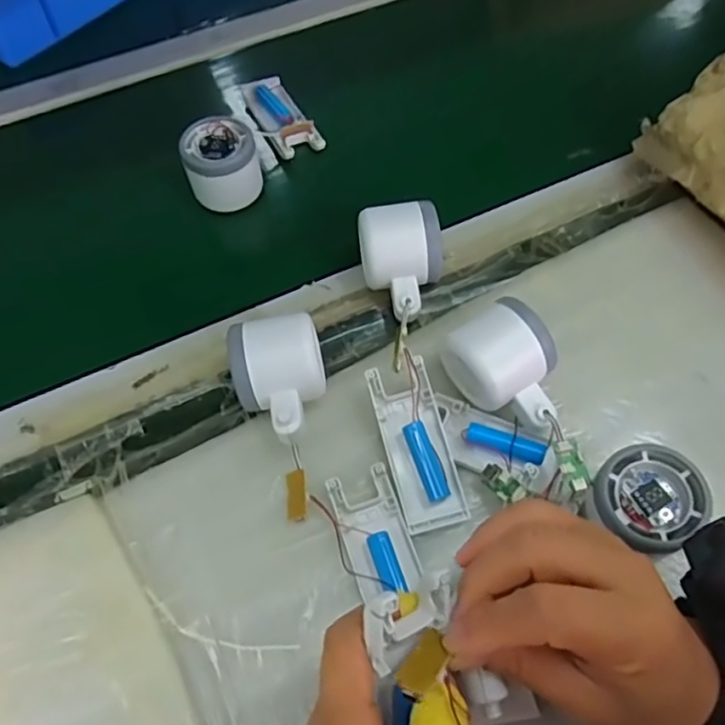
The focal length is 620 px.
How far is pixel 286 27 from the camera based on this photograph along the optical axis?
2.158 ft

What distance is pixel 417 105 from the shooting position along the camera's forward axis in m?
0.779

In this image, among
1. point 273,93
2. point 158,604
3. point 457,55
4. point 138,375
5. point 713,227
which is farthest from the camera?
point 457,55

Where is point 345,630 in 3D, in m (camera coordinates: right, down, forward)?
(-0.007, 0.106, 0.246)

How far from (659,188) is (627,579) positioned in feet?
1.193

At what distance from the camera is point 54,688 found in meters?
0.329

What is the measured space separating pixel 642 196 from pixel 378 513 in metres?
0.339

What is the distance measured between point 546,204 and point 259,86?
0.290 m

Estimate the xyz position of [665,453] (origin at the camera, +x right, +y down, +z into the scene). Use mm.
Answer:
(168, 50, 343)

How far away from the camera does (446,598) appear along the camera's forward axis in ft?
0.851

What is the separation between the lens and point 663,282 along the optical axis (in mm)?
455

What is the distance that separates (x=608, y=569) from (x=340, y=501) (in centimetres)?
17.8

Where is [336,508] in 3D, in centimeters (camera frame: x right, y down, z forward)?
(-1.6, 8.9, 37.8)

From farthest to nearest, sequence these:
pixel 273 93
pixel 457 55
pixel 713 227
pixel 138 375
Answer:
1. pixel 457 55
2. pixel 273 93
3. pixel 713 227
4. pixel 138 375

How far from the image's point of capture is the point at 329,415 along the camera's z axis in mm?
411

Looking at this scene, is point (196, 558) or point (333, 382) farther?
point (333, 382)

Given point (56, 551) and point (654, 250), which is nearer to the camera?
point (56, 551)

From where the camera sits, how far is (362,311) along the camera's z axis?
45.3 cm

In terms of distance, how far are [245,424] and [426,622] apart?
0.662 ft

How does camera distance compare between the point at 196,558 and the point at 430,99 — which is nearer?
the point at 196,558

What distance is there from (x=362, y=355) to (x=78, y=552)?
0.716 ft

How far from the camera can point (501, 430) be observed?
15.64 inches

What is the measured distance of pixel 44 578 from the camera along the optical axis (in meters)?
0.360
